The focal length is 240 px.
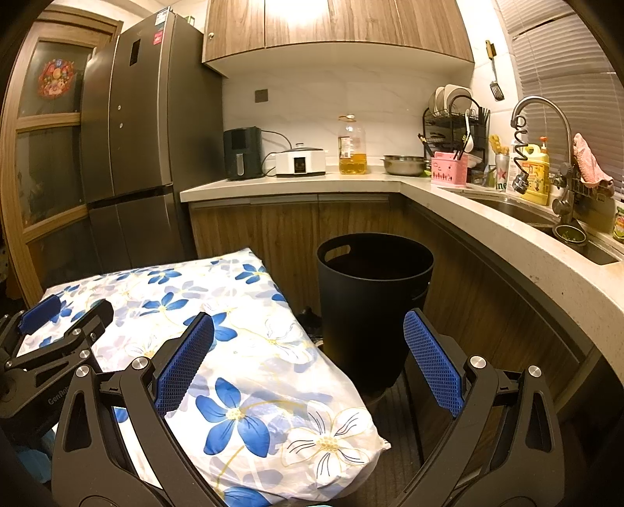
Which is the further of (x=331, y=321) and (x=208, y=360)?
(x=331, y=321)

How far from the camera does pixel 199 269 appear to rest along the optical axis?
0.564 m

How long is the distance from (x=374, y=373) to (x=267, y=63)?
157.5 cm

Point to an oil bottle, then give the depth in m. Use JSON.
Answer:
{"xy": [352, 146], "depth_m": 1.169}

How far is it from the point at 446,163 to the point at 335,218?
51.5 centimetres

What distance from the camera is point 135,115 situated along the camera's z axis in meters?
0.725

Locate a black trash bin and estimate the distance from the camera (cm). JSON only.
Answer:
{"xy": [371, 312], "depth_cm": 35.3}

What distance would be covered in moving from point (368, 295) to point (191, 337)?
292 mm

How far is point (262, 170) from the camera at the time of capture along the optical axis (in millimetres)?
1313

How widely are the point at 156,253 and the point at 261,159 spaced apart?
0.768 m

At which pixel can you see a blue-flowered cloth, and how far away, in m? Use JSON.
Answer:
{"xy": [164, 289], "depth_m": 0.446}

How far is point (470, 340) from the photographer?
0.390 m

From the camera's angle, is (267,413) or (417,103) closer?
(267,413)

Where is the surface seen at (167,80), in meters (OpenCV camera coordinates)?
(-0.633, -0.751, 0.716)

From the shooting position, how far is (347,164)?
3.955 feet

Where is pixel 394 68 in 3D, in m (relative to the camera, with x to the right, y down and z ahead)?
(0.551, -1.160, 1.136)

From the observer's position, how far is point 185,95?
884 millimetres

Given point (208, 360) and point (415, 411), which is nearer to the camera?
point (208, 360)

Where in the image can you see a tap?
(569, 132)

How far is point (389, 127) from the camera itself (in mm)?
1300

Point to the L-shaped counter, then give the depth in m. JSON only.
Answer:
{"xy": [488, 218], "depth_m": 0.318}

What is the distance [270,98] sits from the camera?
4.226 ft
